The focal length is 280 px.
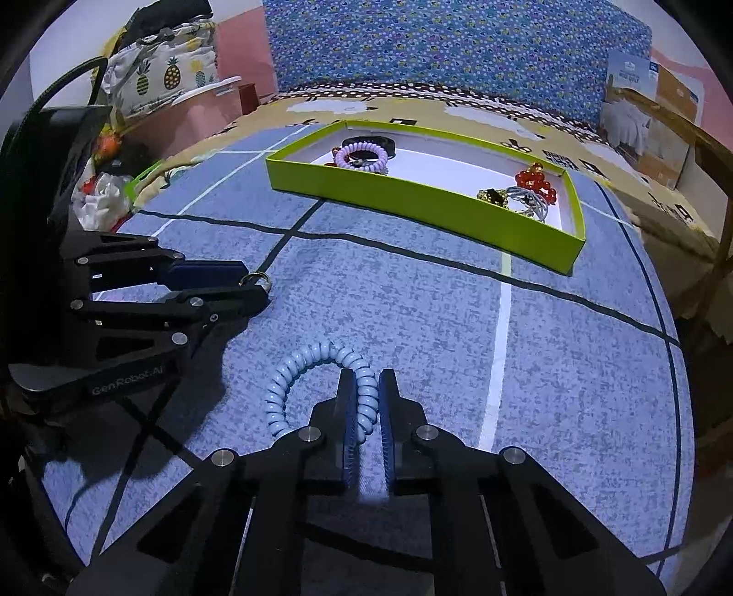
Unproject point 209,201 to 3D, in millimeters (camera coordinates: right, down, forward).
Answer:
(-165, -113, 252)

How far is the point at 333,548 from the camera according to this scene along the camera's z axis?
0.079 meters

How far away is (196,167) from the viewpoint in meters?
0.333

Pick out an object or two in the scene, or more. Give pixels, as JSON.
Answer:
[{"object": "pale blue spiral coil bracelet", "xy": [316, 380]}]

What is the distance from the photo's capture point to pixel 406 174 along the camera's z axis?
0.844 ft

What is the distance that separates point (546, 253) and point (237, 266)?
0.206m

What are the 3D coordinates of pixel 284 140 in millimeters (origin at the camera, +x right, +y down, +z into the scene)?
(-123, -256, 364)

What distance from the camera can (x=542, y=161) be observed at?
0.230m

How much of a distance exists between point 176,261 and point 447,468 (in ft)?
0.536

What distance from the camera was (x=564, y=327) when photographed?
13.9 centimetres

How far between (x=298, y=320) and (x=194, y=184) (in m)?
0.285

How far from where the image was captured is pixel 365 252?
0.596 ft

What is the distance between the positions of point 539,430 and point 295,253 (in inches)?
7.07

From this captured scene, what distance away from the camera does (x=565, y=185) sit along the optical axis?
0.215 meters

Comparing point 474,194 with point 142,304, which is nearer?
point 142,304

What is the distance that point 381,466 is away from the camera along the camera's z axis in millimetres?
102

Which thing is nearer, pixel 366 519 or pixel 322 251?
pixel 366 519

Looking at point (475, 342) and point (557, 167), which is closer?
point (475, 342)
